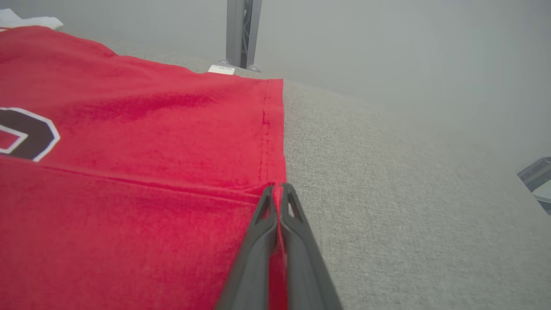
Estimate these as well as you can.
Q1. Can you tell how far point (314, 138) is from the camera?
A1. ~7.2 inches

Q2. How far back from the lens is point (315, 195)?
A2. ~5.6 inches

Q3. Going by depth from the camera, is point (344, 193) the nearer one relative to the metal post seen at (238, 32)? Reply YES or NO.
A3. YES

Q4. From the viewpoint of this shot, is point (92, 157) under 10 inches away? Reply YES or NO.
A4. YES

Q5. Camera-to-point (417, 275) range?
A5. ~4.7 inches

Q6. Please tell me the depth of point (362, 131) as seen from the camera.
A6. ~8.2 inches

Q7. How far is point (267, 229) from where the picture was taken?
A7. ~3.0 inches

